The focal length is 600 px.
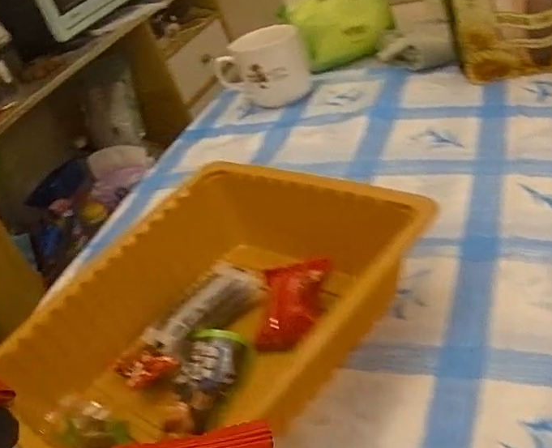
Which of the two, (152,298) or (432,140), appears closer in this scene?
(152,298)

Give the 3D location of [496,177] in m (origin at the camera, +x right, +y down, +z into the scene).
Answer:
(0.186, -0.046, 0.493)

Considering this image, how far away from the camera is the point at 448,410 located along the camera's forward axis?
1.061ft

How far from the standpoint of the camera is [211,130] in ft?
2.41

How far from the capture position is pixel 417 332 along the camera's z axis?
0.38 metres

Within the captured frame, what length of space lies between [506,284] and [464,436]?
0.410ft

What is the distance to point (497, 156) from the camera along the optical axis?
1.709 ft

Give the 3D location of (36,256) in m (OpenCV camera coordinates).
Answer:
(-0.445, 0.049, 1.071)

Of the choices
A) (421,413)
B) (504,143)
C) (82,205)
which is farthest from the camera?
(82,205)

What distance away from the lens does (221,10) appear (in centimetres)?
154.9

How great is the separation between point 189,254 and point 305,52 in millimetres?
397

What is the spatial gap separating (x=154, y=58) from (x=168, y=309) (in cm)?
98.7

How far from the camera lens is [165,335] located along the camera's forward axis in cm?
41.2

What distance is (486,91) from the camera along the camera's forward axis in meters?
0.63

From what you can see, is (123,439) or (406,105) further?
(406,105)

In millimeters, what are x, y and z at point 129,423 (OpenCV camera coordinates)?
(-98, 132, 380)

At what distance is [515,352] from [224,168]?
0.873 ft

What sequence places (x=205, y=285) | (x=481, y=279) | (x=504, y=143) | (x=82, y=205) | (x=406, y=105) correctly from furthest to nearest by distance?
1. (x=82, y=205)
2. (x=406, y=105)
3. (x=504, y=143)
4. (x=205, y=285)
5. (x=481, y=279)

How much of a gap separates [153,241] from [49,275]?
0.69 m

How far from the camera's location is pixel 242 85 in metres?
0.73

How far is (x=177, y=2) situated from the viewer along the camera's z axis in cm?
146.9

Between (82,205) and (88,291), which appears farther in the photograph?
(82,205)

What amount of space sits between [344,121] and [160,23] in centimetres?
94.0
